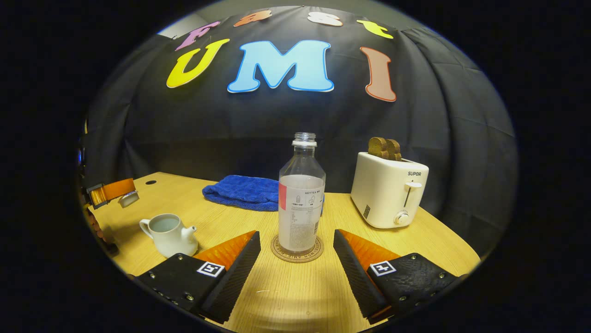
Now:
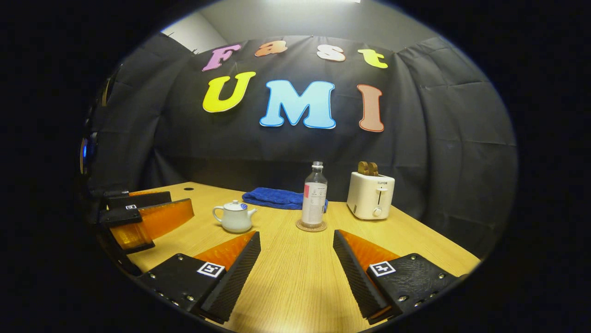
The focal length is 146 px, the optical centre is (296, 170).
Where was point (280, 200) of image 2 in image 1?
[253, 197]
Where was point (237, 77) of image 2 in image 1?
[208, 46]
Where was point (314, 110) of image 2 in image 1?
[302, 69]
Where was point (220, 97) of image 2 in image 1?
[186, 69]
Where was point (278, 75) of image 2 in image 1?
[257, 38]
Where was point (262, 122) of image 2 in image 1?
[230, 88]
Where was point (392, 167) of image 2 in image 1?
[408, 147]
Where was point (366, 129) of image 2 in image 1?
[375, 96]
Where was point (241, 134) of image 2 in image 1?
[206, 107]
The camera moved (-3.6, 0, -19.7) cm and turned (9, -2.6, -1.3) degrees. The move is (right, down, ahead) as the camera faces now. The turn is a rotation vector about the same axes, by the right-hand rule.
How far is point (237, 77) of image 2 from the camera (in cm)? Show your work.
In image 1: (208, 46)
Lens distortion: too large to triangulate
Estimated depth ≈ 63.6 cm
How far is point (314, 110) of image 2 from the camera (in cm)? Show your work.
In image 1: (302, 69)
Lens distortion: too large to triangulate
Estimated depth ≈ 63.4 cm
